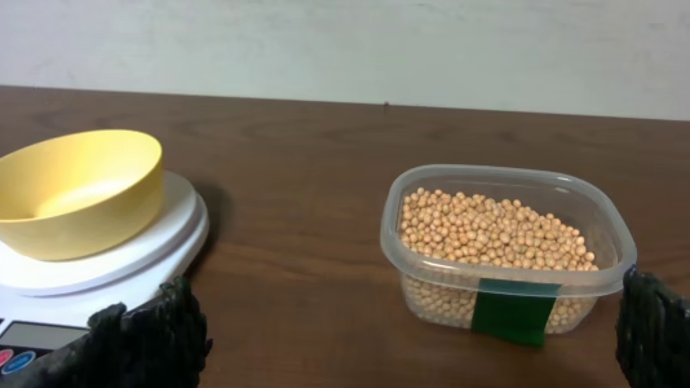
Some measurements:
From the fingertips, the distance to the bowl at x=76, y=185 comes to thirty-five centimetres.
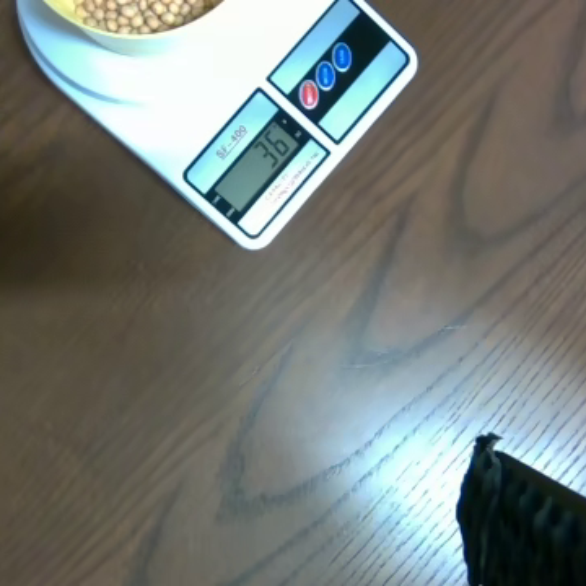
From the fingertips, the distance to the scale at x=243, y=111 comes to twenty-four centimetres.
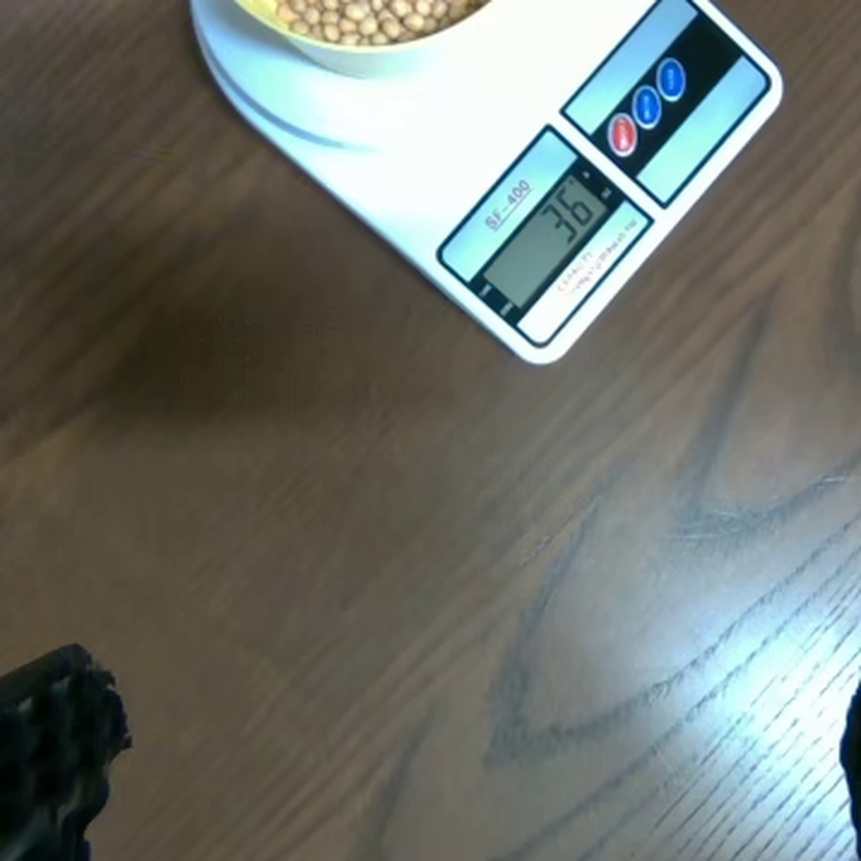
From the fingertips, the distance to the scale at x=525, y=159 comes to twenty-four centimetres.
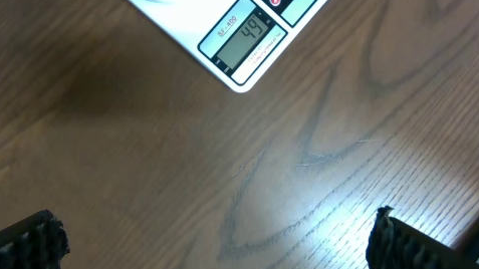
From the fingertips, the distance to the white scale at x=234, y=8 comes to twenty-four centimetres.
